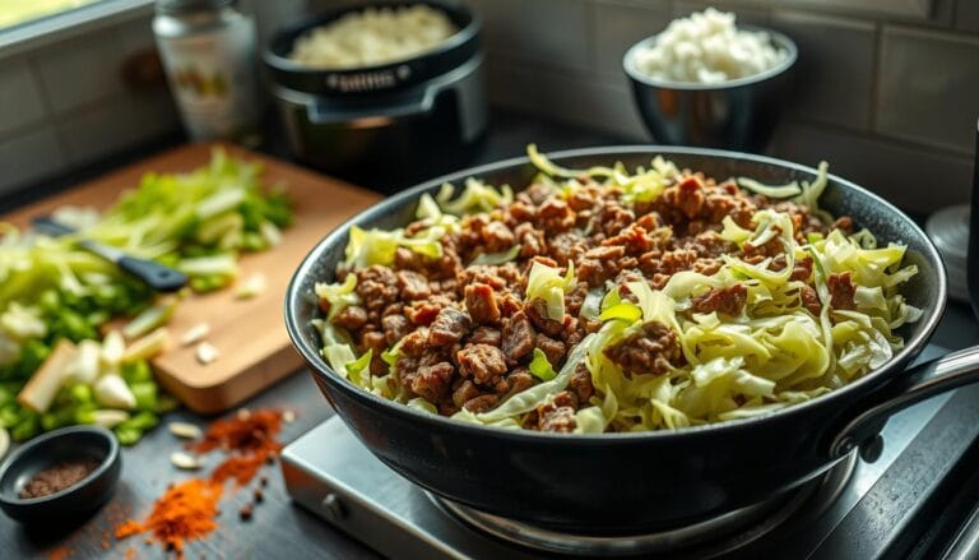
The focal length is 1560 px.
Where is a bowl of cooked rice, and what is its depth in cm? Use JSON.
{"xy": [711, 82], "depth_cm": 112.1}
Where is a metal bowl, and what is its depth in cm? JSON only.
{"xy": [713, 103], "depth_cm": 110.8}
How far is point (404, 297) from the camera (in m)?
0.935
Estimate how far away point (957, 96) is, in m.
1.089
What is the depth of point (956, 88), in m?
1.088
